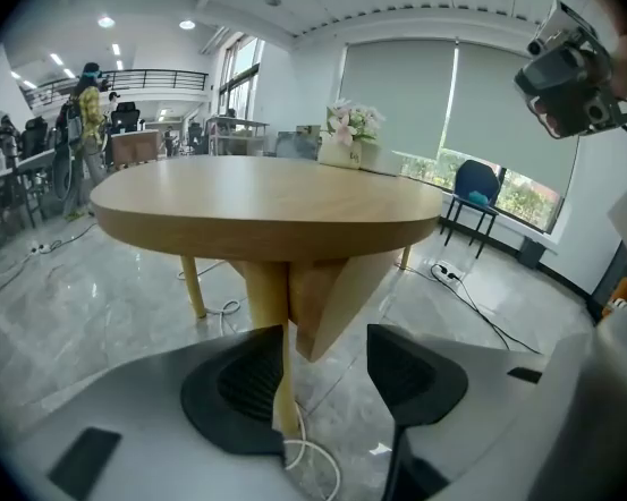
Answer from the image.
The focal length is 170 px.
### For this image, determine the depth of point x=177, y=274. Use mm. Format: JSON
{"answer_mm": 639}

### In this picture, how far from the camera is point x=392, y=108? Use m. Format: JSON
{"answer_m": 1.804}

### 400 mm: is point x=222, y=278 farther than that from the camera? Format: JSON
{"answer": true}

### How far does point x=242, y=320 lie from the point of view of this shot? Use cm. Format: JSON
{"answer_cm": 51.7}

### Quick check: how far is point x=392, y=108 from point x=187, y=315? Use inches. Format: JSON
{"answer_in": 116.6}

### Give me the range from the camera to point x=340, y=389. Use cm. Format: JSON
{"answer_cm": 36.3}

